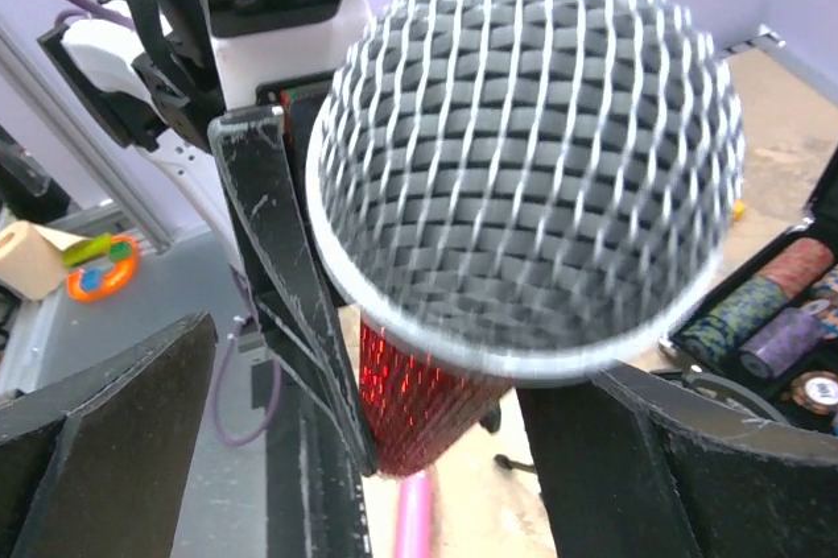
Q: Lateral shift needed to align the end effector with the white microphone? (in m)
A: 0.019 to the right
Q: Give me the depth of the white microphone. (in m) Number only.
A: 0.059
